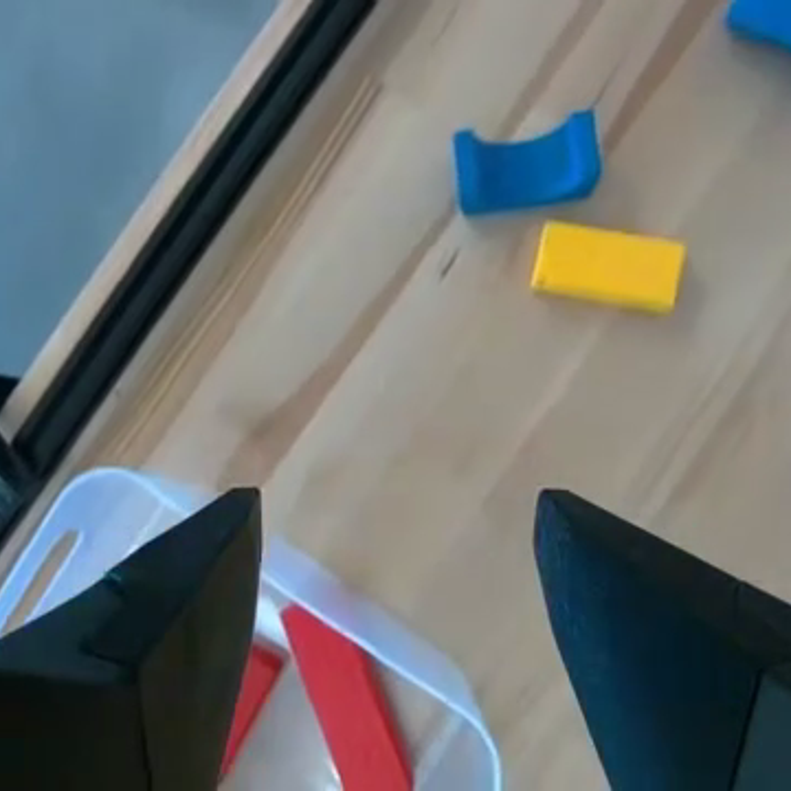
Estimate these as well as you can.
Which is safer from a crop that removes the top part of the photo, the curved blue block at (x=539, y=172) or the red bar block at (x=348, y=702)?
the red bar block
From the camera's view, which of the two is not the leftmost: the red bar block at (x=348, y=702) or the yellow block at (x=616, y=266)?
the yellow block
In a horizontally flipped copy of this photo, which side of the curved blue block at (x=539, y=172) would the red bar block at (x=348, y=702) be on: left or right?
right
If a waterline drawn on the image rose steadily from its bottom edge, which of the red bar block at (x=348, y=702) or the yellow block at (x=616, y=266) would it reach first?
the red bar block
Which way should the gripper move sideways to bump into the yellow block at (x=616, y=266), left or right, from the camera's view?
right
